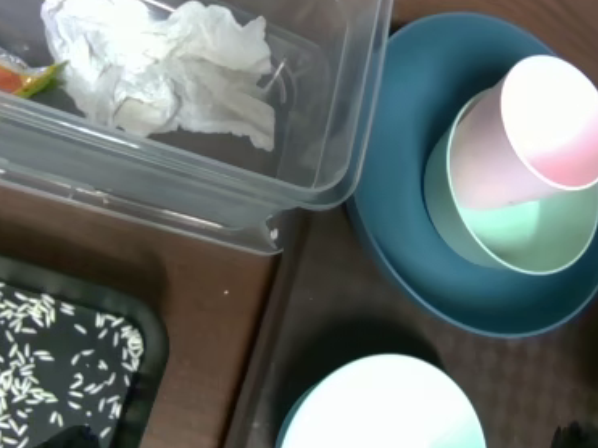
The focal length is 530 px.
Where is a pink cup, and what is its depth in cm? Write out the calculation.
Location: (534, 142)
Endpoints: (512, 67), (542, 198)
Span in the image = √((542 − 512)² + (198 − 67)²) = 134 px
Physical span ≈ 7.2 cm
Depth = focal length × physical span ÷ span in the image = 530 × 7.2 ÷ 134 = 28.5 cm
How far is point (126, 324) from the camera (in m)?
0.271
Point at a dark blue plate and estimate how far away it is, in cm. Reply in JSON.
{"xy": [452, 55], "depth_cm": 34.2}
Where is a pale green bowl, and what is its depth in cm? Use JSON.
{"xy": [531, 239], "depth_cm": 34.7}
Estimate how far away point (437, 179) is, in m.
0.326
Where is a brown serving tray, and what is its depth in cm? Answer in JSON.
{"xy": [552, 379], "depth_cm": 37.0}
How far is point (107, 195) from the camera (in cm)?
27.6
